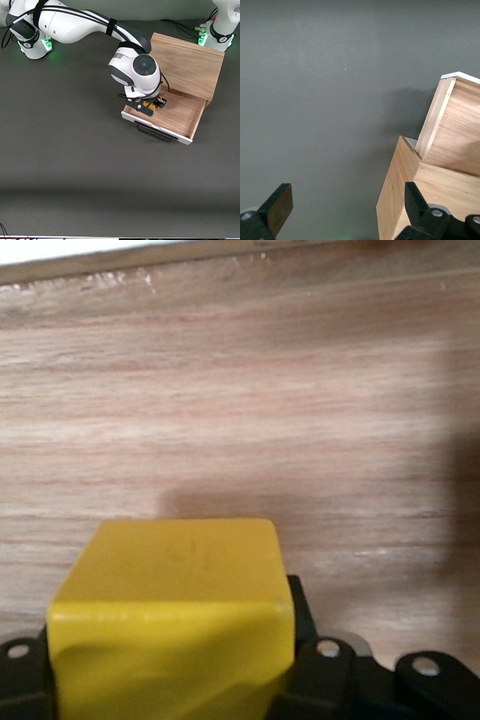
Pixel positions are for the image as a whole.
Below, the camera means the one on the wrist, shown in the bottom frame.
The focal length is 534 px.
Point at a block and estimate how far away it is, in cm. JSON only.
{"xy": [175, 628], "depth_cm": 10.3}
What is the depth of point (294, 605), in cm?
13.7
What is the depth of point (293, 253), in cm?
13.7
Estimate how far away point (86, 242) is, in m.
0.100
